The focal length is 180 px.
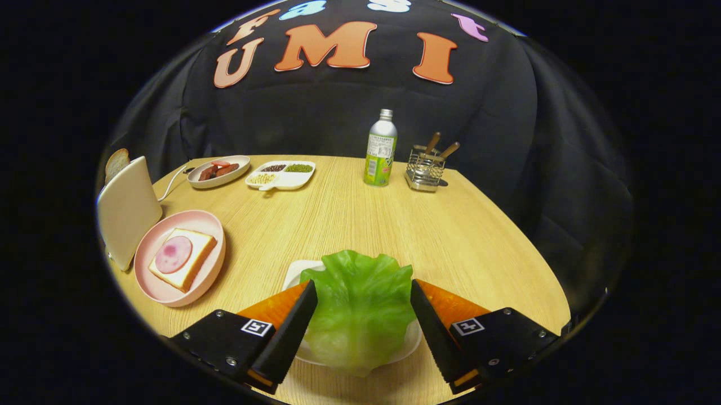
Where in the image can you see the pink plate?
[169, 292]

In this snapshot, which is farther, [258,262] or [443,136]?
[443,136]

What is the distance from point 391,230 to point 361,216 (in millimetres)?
67

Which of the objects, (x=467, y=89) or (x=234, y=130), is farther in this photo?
(x=234, y=130)

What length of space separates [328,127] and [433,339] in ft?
2.443

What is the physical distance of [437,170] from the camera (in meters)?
0.429

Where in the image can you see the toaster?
(127, 211)

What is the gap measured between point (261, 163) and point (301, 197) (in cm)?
30.5

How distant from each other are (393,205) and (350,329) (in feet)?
0.978

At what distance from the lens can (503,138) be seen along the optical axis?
56.3 centimetres

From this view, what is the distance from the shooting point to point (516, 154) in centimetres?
58.5

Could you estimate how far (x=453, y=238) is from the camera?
295 mm

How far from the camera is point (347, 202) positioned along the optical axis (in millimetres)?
382

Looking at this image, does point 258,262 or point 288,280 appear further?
point 258,262

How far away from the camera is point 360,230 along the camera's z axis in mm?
299

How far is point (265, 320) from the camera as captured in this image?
0.075m

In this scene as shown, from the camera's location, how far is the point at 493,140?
0.589m

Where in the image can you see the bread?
(183, 257)

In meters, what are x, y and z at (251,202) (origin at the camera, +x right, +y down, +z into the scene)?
(-0.246, -0.018, 0.344)

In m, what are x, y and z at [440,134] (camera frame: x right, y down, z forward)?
(0.146, -0.171, 0.313)
